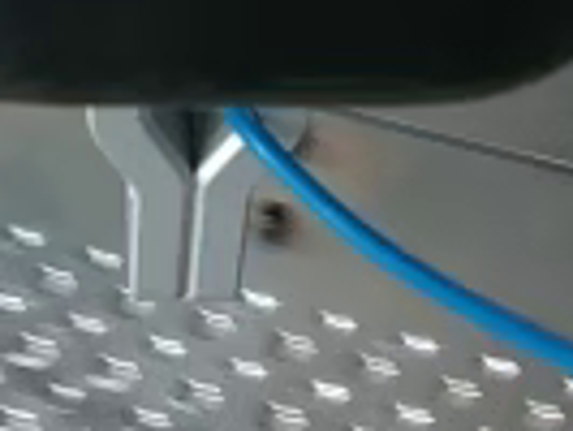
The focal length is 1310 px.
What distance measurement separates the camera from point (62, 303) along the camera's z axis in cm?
31.5

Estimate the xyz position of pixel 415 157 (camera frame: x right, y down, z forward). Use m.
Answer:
(0.035, -0.016, 0.368)

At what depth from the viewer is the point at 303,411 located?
314mm

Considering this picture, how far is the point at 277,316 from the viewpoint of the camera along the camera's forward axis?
1.075 ft

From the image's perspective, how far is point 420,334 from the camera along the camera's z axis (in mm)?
335

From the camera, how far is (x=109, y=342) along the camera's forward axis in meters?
0.312

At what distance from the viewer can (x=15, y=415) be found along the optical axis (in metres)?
0.296

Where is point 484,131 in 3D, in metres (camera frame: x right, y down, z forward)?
(0.054, -0.024, 0.379)

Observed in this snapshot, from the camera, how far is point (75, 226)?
32.8 centimetres

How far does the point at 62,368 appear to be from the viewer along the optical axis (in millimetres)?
305

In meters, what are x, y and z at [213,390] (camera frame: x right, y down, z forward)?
(-0.017, 0.041, 0.312)

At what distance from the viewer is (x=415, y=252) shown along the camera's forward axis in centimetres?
34.9
